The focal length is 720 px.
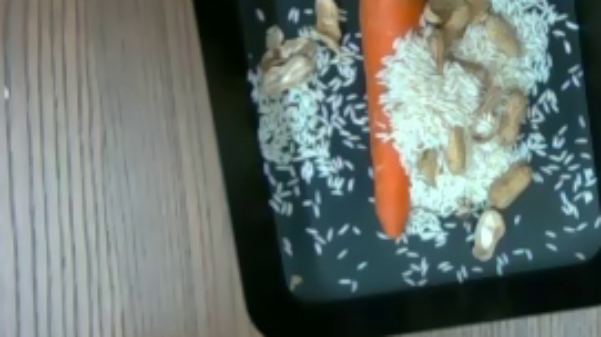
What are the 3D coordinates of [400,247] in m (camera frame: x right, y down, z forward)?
(0.051, 0.040, 0.367)

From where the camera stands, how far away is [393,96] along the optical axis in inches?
13.12

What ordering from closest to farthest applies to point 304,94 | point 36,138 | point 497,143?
point 497,143 → point 304,94 → point 36,138

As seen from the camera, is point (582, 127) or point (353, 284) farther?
point (353, 284)

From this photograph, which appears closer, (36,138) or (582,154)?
(582,154)

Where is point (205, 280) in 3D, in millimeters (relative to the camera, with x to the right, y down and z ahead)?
(-47, 58, 391)

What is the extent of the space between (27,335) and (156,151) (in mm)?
119

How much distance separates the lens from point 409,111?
33.3cm

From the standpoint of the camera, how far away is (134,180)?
393 mm

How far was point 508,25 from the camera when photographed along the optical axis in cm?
34.0

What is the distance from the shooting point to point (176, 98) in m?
0.38

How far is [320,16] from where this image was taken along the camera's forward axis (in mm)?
361

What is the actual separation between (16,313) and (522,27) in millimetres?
298

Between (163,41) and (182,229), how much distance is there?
96 millimetres

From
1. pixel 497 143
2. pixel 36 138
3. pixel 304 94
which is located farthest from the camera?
pixel 36 138

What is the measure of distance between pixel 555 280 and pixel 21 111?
11.17 inches

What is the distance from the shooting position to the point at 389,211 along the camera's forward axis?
35.4 centimetres

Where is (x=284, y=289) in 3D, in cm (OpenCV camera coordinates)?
(-0.6, 6.2, 38.1)

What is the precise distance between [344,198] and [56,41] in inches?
6.44

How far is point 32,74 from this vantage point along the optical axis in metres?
0.40

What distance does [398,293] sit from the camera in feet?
1.21

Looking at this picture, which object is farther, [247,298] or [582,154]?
[247,298]

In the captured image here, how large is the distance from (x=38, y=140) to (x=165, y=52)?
0.259ft
